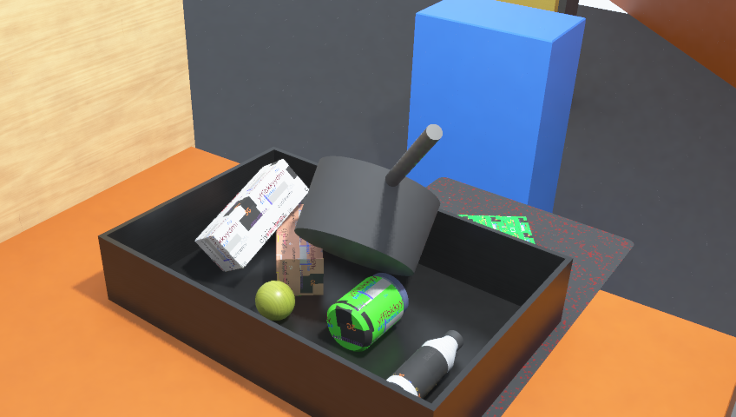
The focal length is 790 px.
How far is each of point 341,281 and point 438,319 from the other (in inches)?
7.18

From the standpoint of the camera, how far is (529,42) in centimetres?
231.1

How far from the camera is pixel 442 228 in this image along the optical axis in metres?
1.313

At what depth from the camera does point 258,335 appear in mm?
1060

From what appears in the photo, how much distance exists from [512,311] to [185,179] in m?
0.733

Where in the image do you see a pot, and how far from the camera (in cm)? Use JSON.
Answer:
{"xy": [371, 209], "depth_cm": 112.4}

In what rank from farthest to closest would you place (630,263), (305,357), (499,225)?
(630,263), (499,225), (305,357)

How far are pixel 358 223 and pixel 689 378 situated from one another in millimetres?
532

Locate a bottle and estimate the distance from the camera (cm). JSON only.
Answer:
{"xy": [428, 365], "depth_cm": 108.0}

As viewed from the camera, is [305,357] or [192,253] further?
[192,253]

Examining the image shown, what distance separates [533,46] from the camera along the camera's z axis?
2309 mm

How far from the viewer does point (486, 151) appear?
2.544 m

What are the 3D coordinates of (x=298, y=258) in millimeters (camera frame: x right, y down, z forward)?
(-110, 79, 1251)

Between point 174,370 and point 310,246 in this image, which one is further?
point 310,246

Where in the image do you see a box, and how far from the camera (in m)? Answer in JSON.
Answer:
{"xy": [253, 216], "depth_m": 1.289}

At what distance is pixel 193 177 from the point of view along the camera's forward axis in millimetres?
1626

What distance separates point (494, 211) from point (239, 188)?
492 mm

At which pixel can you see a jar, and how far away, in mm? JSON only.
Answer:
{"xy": [367, 312], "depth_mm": 1138}

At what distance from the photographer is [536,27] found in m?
2.380

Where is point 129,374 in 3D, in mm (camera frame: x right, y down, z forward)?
(-336, 235, 1120)

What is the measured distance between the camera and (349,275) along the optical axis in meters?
1.339
